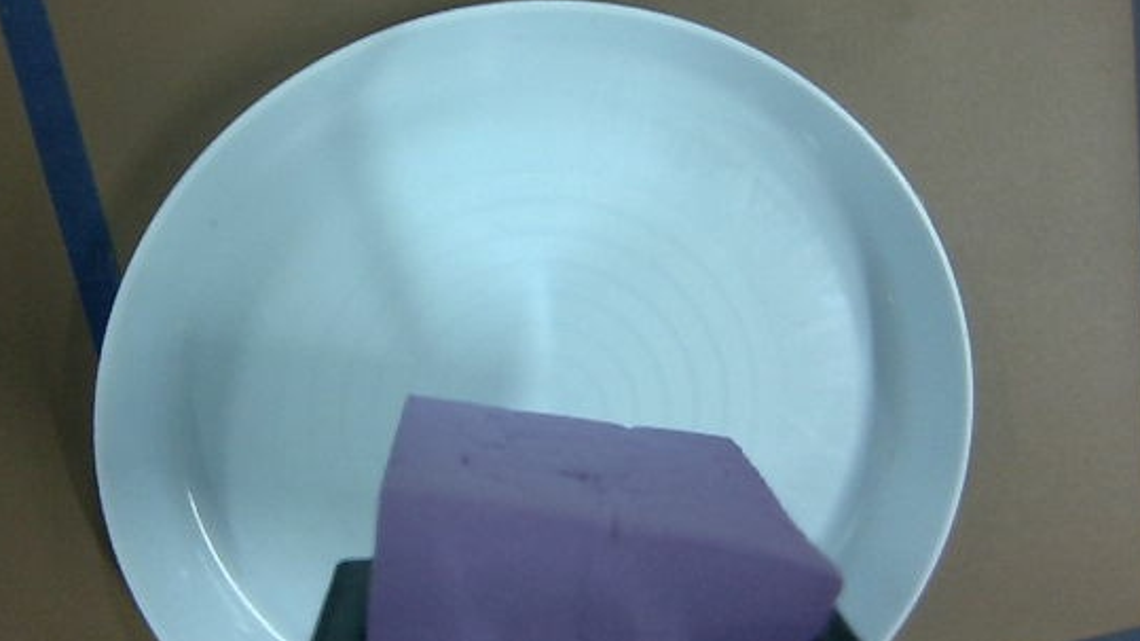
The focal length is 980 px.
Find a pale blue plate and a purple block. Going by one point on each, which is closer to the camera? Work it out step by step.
Pale blue plate: pixel (531, 343), depth ~ 22.6 cm
Purple block: pixel (584, 587), depth ~ 12.7 cm
Comparison: 12.7 < 22.6
Closer to the camera: purple block
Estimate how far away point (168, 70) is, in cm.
20.8
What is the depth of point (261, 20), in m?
0.207
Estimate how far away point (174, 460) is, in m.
0.222
